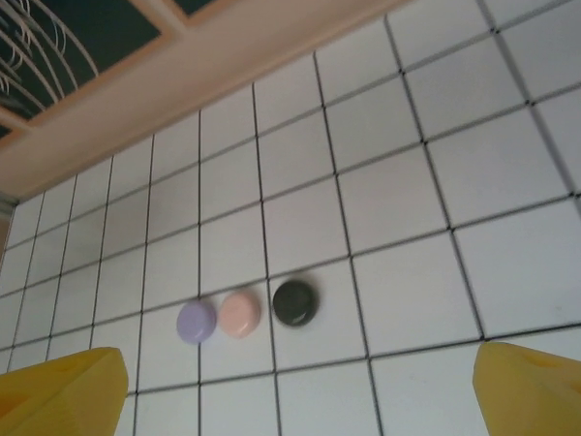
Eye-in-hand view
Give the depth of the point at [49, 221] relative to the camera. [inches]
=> 28
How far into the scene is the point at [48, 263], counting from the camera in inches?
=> 26
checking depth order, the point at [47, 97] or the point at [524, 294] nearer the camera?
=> point at [524, 294]
